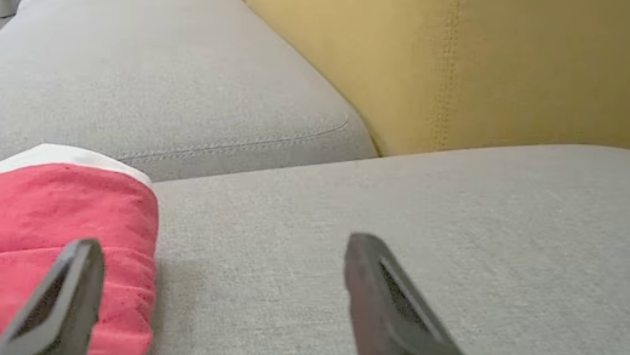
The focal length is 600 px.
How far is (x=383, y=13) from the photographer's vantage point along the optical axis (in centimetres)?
65.3

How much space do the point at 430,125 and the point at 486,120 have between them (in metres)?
0.05

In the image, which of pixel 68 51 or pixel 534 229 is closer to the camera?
pixel 534 229

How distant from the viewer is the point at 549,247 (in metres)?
0.34

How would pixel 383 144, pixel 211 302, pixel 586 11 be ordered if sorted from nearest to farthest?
pixel 211 302
pixel 586 11
pixel 383 144

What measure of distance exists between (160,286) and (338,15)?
57.4cm

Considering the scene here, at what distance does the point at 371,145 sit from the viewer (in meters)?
0.67

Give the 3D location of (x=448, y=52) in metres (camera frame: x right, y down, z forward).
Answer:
(0.121, -0.114, 0.586)

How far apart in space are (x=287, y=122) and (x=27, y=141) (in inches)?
10.64

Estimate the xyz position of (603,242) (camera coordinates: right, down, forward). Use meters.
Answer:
(0.153, 0.036, 0.346)

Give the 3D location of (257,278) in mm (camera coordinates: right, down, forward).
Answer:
(-29, 51, 301)

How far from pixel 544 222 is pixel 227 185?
0.654ft

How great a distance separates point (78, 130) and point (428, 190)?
0.38 m

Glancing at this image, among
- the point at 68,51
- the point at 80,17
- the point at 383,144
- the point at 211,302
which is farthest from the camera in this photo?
the point at 80,17

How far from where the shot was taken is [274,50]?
2.786 feet

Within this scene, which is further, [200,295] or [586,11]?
[586,11]

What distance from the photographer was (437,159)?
1.555 ft

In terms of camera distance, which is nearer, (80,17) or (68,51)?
(68,51)

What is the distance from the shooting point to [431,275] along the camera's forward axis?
12.20 inches

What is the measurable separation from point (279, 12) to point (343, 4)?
0.40 m

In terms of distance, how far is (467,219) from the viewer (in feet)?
1.20

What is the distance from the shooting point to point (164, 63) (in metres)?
0.75

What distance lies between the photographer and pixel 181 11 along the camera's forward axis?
1.11 metres
